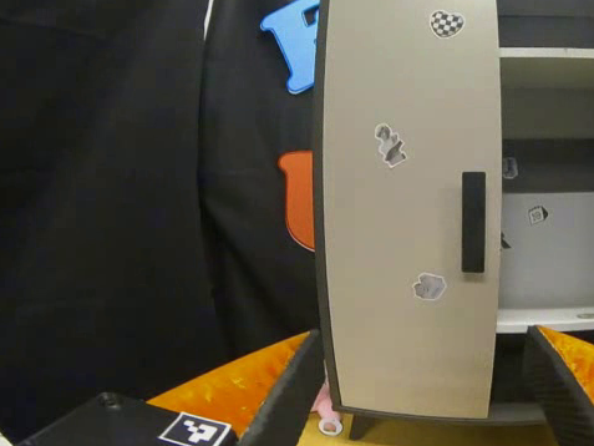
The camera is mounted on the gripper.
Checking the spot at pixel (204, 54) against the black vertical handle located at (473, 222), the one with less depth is the black vertical handle located at (473, 222).
